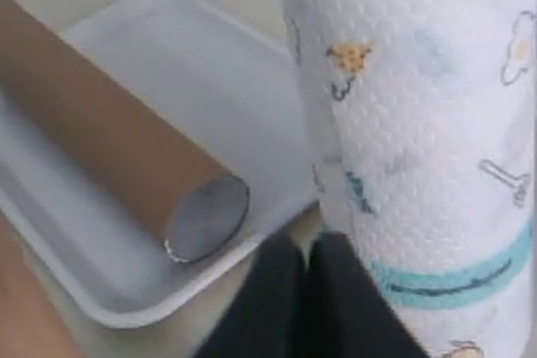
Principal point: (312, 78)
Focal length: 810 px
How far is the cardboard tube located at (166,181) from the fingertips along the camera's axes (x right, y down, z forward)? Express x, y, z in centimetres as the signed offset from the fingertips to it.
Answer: (-7.1, 1.9, 27.9)
